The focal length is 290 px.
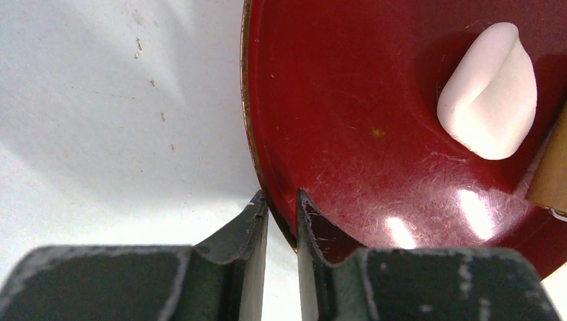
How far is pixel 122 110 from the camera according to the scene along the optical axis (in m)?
0.124

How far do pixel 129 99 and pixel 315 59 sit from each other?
0.086 metres

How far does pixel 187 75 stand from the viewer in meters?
0.128

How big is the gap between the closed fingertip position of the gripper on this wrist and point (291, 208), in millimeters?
10

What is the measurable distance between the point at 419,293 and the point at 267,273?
149mm

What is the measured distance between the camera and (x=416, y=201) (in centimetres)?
18.2

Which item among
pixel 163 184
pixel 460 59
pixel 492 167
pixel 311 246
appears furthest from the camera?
pixel 492 167

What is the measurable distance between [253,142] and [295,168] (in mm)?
29

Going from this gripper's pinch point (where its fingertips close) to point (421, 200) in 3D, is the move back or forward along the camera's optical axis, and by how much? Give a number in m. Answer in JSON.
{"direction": "forward", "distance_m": 0.033}

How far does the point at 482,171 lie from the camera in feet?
0.633

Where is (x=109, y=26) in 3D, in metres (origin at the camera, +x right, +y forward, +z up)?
(-0.071, 0.115, 0.054)

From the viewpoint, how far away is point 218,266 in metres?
0.042

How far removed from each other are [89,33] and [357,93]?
123mm

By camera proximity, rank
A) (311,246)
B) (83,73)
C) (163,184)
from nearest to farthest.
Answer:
(311,246)
(83,73)
(163,184)

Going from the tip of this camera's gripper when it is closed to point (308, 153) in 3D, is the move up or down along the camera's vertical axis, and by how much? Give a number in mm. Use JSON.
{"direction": "up", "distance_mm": 23}

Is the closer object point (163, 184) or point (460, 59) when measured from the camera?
point (163, 184)

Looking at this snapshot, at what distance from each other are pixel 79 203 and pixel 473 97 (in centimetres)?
20.2

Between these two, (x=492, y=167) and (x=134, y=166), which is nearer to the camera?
(x=134, y=166)

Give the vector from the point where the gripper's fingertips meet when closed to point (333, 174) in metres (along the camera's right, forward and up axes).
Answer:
(0.028, 0.009, 0.012)

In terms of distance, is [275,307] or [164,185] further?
[275,307]

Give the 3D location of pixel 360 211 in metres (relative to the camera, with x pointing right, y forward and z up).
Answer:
(0.044, 0.170, -0.030)

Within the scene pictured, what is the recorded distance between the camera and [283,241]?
6.55 inches

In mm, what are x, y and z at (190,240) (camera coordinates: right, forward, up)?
(-49, 147, -41)

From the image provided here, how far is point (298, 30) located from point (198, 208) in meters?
0.098

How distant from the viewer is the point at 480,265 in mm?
32

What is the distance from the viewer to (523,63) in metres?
0.164

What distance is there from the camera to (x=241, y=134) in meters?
0.141
